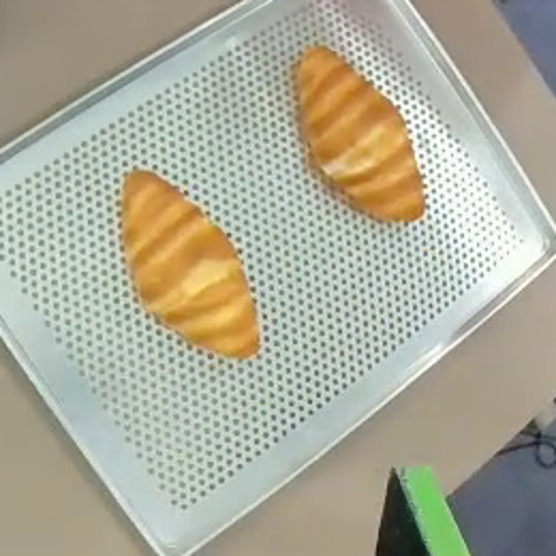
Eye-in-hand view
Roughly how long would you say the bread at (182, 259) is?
0.126 meters

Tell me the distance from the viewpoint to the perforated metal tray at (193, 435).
0.535 meters

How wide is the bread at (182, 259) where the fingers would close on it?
0.070 meters

